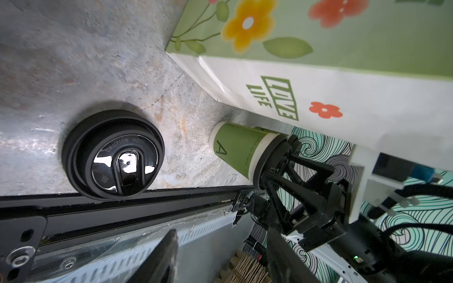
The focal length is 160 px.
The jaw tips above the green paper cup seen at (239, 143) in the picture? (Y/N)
N
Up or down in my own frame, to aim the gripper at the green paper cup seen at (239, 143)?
Down
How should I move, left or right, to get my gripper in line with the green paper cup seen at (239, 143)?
Right
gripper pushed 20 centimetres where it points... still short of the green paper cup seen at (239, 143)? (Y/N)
N
